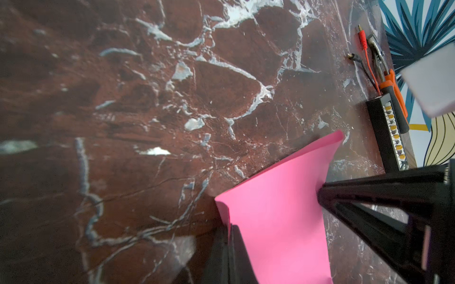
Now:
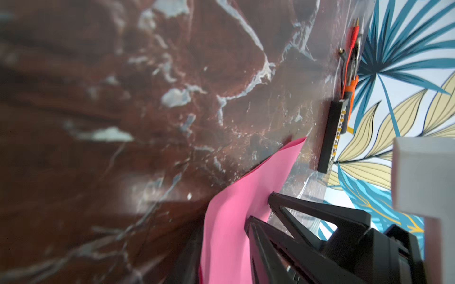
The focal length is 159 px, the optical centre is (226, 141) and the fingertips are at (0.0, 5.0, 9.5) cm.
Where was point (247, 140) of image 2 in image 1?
[264, 150]
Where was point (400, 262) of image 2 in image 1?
out of view
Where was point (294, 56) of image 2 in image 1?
[291, 75]
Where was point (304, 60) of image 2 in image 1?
[305, 75]
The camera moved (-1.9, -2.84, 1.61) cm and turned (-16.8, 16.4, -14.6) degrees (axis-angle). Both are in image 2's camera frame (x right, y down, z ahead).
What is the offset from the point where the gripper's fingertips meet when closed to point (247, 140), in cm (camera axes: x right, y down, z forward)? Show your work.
Same point in image 1: (264, 150)
Lens distortion: small
Without the rotation = (264, 150) rotated by (16.8, -16.4, 14.6) degrees = (221, 107)
Disparity in y = 107 - 140 = -33 px
Pixels from centre = 107 - 141 = -34 px
Depth = (focal length * move down - pixels from centre * move ahead) / disparity = (159 * (-2.84) - (-34) * 1.61) / (-33) = (-451.56 - (-54.74)) / (-33) = -396.82 / (-33) = 12.0 cm
Right of the camera = (x - centre x) * depth / focal length = (247 - 226) * 12.0 / 159 = 1.6 cm
Down from the camera = (y - centre y) * depth / focal length = (140 - 141) * 12.0 / 159 = -0.1 cm
From the fingertips = (right, down, depth) - fingertips = (1.6, -0.1, 12.0) - (0.0, 5.0, 9.5) = (1.6, -5.1, 2.5) cm
Between the fingers? no
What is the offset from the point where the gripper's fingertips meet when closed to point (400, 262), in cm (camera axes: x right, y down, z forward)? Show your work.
Same point in image 1: out of view, so can't triangulate
Depth by eye: about 10.0 cm
Right of the camera: about 10.9 cm
Down from the camera: about 7.1 cm
From the fingertips = (right, down, depth) - fingertips = (10.9, 7.1, 10.0) - (0.0, 5.0, 9.5) = (10.9, 2.1, 0.5) cm
Between the fingers? no
